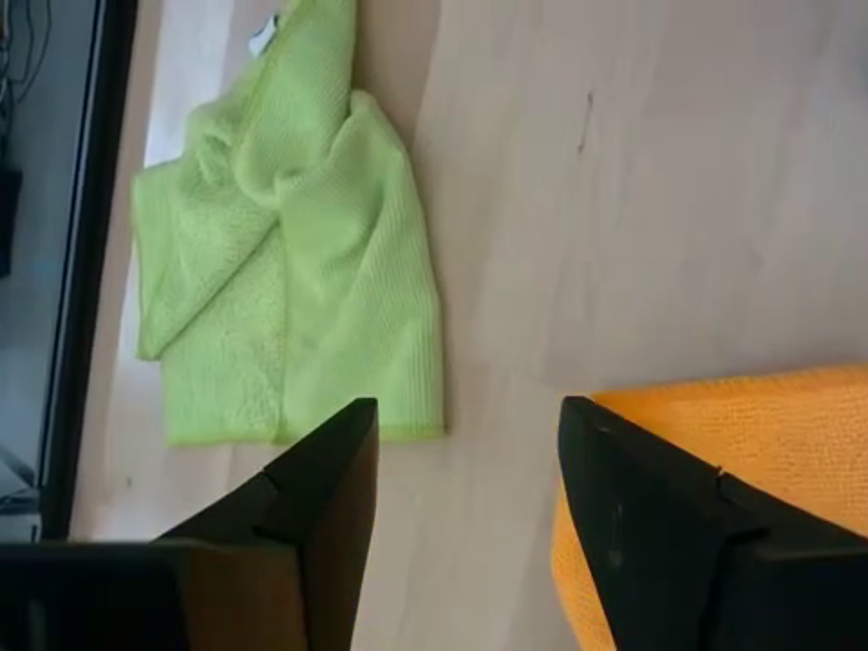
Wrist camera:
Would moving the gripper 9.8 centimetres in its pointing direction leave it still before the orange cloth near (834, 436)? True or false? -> false
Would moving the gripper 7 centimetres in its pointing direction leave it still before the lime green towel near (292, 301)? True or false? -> true
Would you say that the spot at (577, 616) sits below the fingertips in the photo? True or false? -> True.
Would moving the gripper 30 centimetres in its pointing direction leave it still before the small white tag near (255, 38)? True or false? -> false
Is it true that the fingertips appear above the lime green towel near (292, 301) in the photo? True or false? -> False.
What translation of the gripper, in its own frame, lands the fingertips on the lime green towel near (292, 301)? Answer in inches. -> It's 2.7 inches left, 1.1 inches down and 7.0 inches forward in the gripper's frame.
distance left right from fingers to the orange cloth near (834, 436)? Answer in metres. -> My estimate is 0.106 metres right.
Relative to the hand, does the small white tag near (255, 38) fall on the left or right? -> The small white tag near (255, 38)? left.
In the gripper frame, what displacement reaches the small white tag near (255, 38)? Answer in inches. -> The TCP reaches the small white tag near (255, 38) after a tool-frame translation of 3.7 inches left, 3.8 inches up and 9.6 inches forward.
